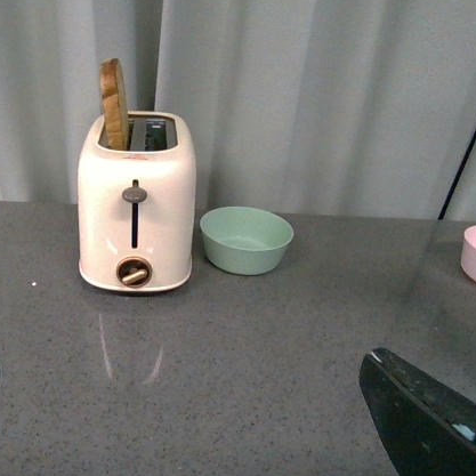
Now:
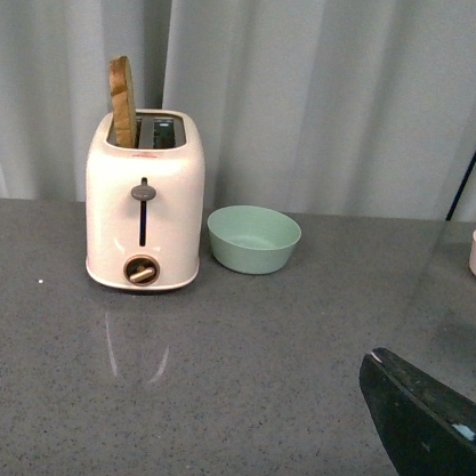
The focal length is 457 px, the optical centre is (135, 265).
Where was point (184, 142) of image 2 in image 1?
[175, 143]
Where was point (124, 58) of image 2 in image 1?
[116, 61]
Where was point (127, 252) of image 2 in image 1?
[119, 254]
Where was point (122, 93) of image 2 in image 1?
[113, 95]
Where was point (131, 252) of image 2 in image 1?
[124, 254]
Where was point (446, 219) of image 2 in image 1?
[439, 219]
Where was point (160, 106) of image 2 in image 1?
[152, 108]
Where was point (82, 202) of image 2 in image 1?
[75, 204]
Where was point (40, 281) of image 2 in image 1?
[33, 283]
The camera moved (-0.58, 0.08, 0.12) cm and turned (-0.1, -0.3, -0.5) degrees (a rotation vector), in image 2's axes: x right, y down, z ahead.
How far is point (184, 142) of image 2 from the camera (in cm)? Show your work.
Same point in image 1: (175, 143)
Lens distortion: small
Corrected for the turn = (175, 143) rotated by (0.1, 0.3, 0.5) degrees = (178, 142)
Disparity in x = 178 - 184 = -6 px, too small to triangulate
Depth by eye ≈ 50.4 cm
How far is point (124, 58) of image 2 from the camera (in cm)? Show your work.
Same point in image 1: (116, 61)
Lens distortion: small
Corrected for the turn = (116, 61) rotated by (0.1, 0.3, 0.5) degrees = (120, 60)
Disparity in x = 120 - 124 = -4 px, too small to triangulate
Depth by eye ≈ 50.2 cm
